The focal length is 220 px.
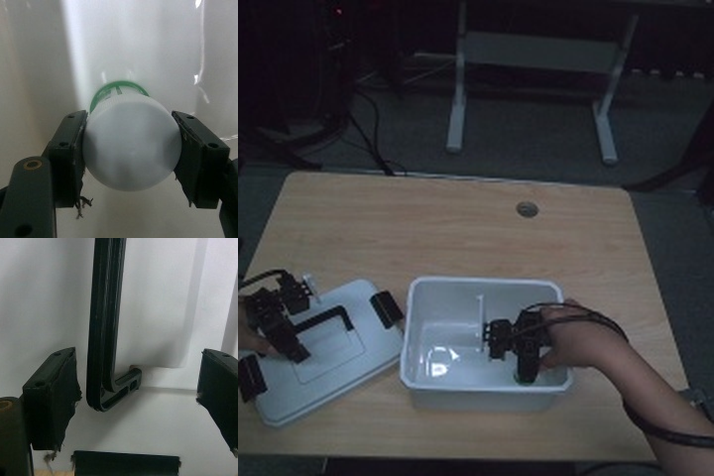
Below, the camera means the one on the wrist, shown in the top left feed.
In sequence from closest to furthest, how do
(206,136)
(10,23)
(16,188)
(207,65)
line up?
(16,188)
(206,136)
(10,23)
(207,65)

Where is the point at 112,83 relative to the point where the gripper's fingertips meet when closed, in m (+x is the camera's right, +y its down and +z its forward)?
(-0.006, -0.030, 0.018)

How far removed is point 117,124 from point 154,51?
0.06 metres

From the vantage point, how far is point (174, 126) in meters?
0.09

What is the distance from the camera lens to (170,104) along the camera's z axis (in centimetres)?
14.5

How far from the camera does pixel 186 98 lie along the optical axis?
5.66 inches

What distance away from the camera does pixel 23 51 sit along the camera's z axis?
0.12 meters

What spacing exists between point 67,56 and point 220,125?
0.371 ft

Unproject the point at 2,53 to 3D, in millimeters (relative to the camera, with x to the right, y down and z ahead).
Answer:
(-68, -38, 121)

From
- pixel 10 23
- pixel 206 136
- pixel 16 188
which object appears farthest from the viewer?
pixel 10 23

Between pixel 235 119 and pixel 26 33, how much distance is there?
0.15 meters

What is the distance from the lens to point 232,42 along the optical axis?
0.428 ft

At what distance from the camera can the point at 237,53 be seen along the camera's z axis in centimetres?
13.4

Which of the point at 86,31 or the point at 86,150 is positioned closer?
the point at 86,150

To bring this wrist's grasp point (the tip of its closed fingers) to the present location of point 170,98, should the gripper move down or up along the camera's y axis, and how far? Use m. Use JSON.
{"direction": "up", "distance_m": 0.022}

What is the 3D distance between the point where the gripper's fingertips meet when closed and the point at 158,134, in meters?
0.03

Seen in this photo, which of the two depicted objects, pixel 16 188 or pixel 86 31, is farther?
pixel 86 31

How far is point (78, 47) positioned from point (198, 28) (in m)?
0.07

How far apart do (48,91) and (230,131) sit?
0.424ft

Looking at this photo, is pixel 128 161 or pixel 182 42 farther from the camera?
pixel 182 42

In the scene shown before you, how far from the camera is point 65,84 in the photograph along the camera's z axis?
13.3 cm

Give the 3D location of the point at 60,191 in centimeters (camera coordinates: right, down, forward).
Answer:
(-2.1, 2.7, 7.8)

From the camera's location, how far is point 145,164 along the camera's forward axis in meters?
0.09

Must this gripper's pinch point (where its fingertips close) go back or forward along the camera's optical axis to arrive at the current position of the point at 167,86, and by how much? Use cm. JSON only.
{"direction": "forward", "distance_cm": 2.6}

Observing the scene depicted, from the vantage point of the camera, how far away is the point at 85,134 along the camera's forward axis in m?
0.09

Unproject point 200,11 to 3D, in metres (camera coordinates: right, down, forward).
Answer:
(0.045, -0.060, 0.122)

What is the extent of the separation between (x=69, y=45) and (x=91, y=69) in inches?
0.75
